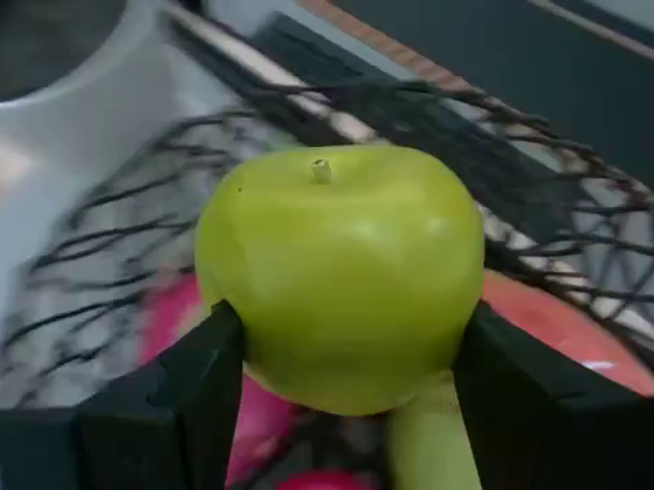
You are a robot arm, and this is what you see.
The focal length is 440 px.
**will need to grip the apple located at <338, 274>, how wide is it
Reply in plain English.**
Looks like 6.2 cm.

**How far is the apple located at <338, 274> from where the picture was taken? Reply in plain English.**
I'd say 8.3 cm.

